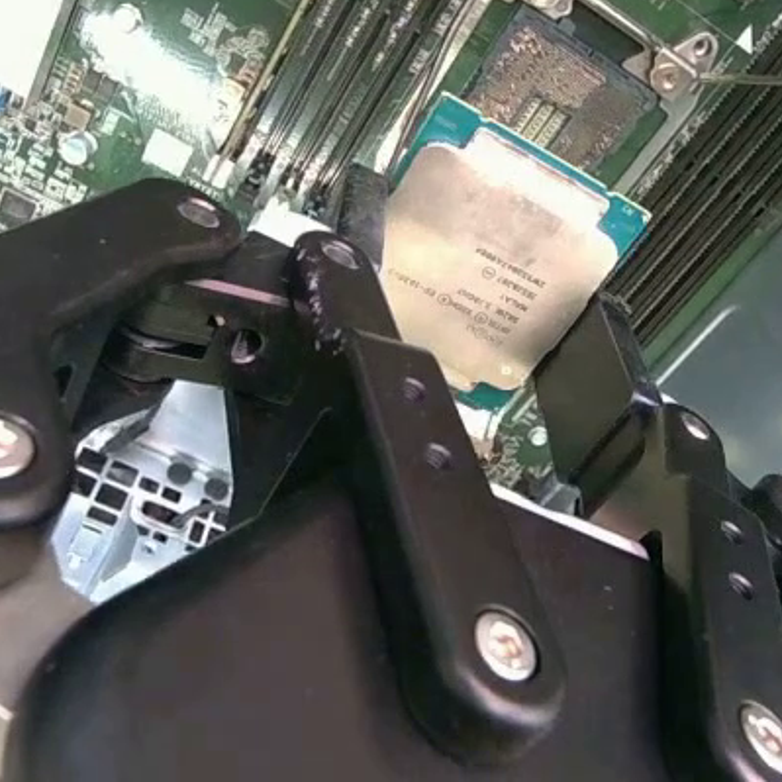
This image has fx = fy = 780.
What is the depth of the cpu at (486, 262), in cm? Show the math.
Physical span ≈ 4.2 cm
Endpoints: (387, 205), (577, 316)
Span in pixels = √((577 − 387)² + (316 − 205)²) = 220 px
Distance = focal length × physical span ÷ span in pixels = 780 × 4.2 ÷ 220 = 14.9 cm
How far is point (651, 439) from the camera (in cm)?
11.6
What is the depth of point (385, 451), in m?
0.074
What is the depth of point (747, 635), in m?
0.078
